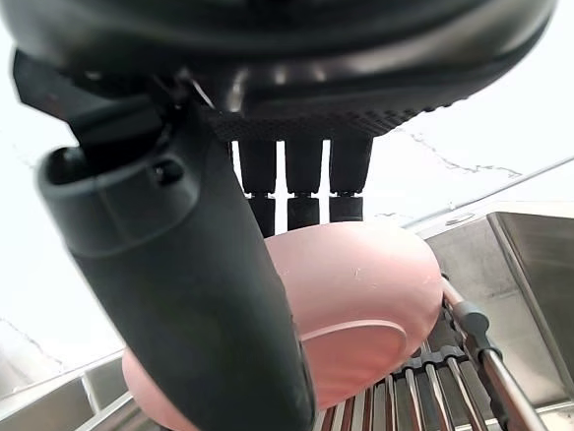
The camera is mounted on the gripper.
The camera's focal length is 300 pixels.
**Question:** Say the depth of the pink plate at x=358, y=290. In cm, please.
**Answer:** around 9.8 cm

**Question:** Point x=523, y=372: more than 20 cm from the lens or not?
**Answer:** yes

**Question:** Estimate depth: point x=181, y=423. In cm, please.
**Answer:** around 10.6 cm

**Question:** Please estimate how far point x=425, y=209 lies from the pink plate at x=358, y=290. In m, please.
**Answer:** around 0.401 m

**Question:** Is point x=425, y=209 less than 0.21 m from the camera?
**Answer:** no

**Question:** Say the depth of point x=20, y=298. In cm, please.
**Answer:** around 75.4 cm

